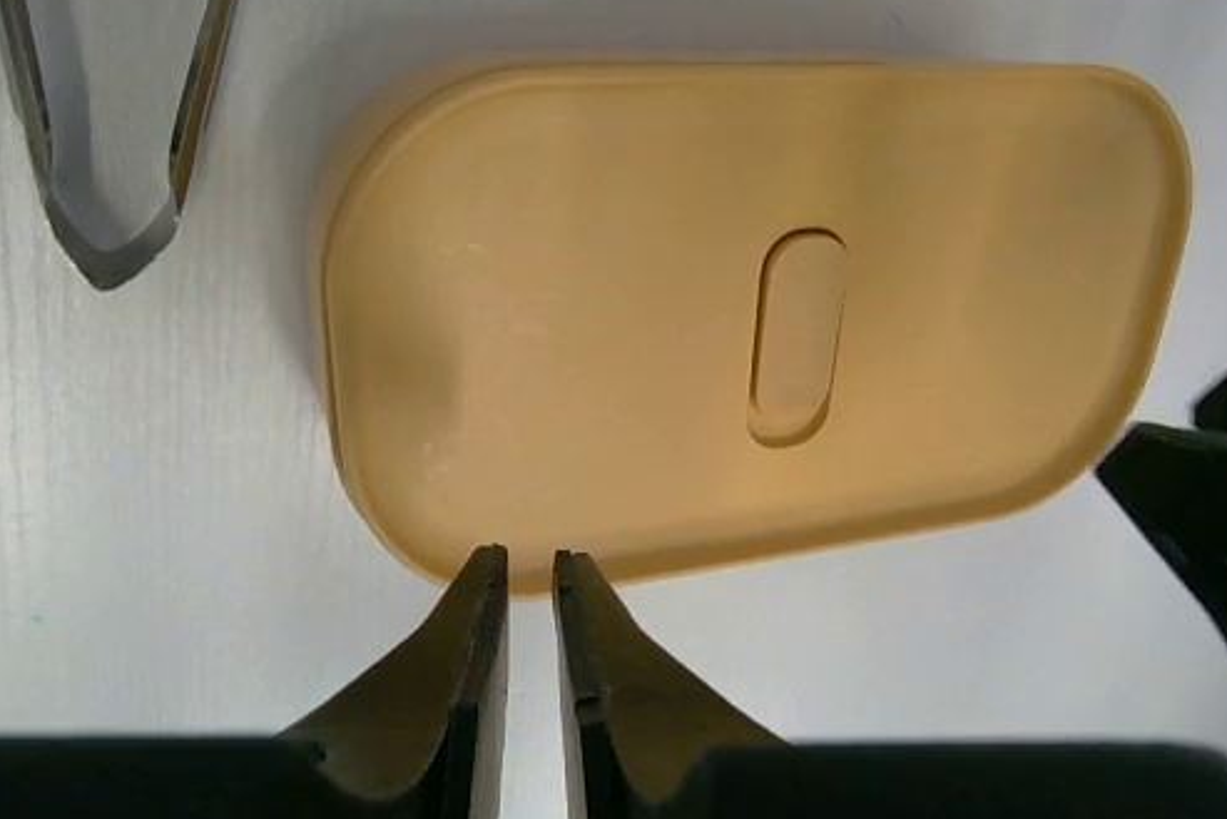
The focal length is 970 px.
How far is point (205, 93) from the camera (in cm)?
18.6
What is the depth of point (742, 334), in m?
0.19
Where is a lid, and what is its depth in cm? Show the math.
Location: (660, 319)
Edges: (755, 65), (755, 556)
Span in the image = 556 − 65 = 491 px
True span ≈ 10.1 cm
Distance from the camera = focal length × true span ÷ span in the image = 970 × 10.1 ÷ 491 = 20.0 cm
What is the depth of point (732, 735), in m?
0.08
